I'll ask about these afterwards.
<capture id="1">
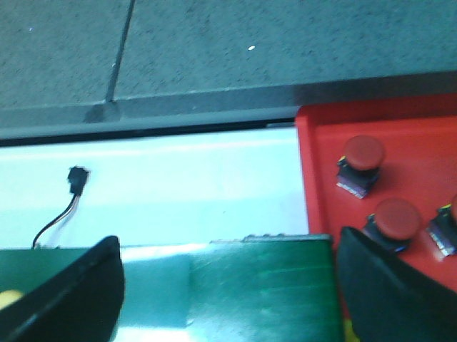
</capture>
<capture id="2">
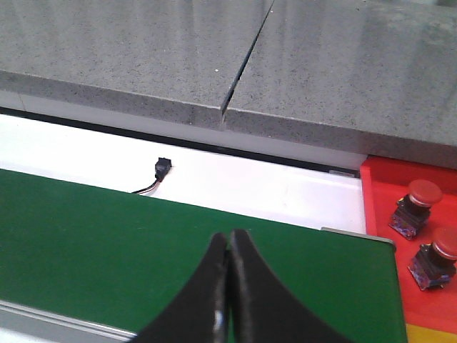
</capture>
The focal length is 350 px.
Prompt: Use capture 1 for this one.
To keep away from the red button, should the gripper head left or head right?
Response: left

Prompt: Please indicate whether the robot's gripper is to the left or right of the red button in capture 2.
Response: left

